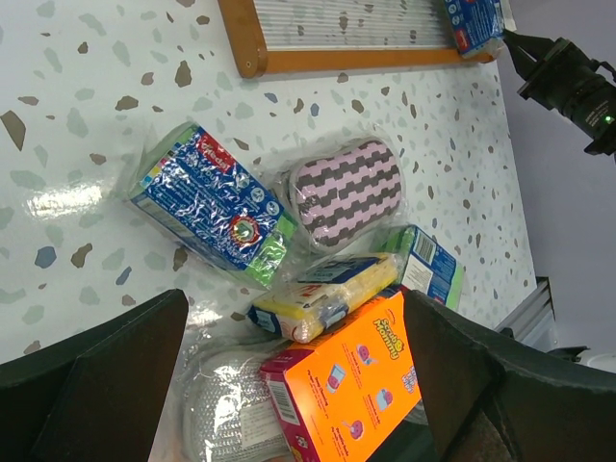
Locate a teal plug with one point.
Not found
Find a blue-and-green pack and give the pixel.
212,207
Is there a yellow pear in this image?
No
